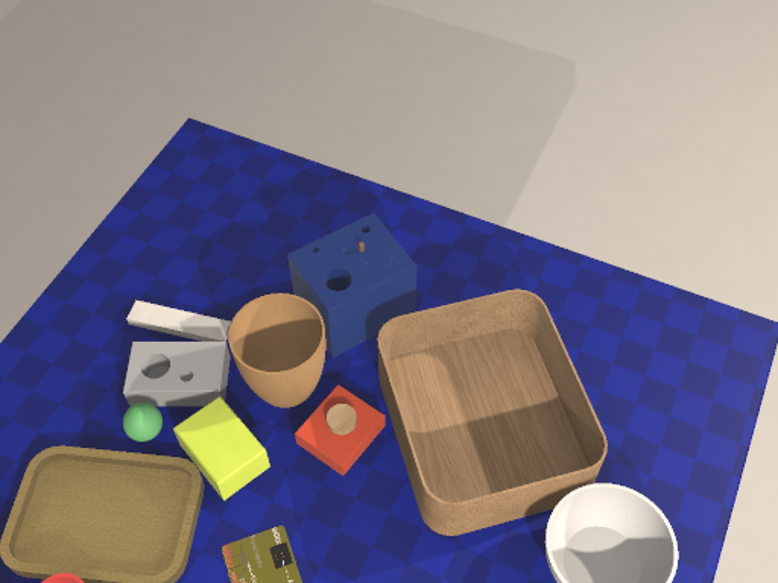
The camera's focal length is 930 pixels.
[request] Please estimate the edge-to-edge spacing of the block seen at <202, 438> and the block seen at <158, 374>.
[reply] approximately 8 millimetres
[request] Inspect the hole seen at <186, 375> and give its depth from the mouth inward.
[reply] approximately 9 millimetres
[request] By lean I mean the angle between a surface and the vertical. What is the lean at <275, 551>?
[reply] approximately 90 degrees
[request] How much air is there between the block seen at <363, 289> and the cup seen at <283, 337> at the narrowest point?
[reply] approximately 9 millimetres
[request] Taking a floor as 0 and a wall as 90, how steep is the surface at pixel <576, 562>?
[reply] approximately 0 degrees
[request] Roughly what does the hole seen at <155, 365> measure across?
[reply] approximately 26 millimetres
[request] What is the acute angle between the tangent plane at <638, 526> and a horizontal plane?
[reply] approximately 63 degrees
